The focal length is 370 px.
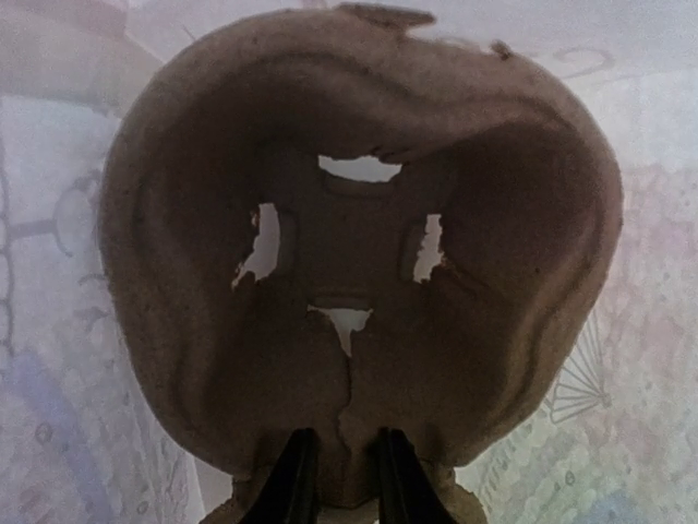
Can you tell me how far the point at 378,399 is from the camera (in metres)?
0.110

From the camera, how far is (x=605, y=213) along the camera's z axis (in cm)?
7.8

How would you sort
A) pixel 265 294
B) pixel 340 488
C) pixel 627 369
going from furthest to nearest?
1. pixel 627 369
2. pixel 265 294
3. pixel 340 488

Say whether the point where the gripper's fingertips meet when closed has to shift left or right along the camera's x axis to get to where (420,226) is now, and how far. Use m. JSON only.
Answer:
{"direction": "right", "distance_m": 0.024}

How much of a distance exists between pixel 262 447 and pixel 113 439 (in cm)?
8.9

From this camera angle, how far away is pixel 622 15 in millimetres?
125

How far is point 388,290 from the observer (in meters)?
0.127

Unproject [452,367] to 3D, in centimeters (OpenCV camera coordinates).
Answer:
(3.3, 3.4, 10.8)

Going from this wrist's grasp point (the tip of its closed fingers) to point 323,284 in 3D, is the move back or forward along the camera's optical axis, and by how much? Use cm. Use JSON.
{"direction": "forward", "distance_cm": 3.1}

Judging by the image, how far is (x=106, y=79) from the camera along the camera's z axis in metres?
0.096

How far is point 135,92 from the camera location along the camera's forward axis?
0.326 feet

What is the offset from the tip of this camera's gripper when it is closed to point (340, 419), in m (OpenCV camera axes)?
(-0.002, -0.003, 0.010)

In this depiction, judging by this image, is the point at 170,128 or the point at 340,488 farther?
the point at 340,488

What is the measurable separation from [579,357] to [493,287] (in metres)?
0.111

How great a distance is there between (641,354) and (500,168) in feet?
0.618

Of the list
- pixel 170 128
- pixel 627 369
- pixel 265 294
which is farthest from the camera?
pixel 627 369

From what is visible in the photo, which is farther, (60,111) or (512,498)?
(512,498)

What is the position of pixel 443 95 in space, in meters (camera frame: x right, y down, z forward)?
(0.020, -0.034, 0.071)

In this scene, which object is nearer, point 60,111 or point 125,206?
point 125,206

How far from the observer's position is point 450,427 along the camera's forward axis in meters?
0.097

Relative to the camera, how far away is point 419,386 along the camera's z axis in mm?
110

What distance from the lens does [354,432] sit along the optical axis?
99 millimetres

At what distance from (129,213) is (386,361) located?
3.49 inches

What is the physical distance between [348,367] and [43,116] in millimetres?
139

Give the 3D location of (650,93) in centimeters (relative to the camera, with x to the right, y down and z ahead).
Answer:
(16.1, -8.6, 13.8)

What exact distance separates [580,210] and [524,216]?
0.016m

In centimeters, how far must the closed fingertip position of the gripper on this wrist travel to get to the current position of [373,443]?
0.8
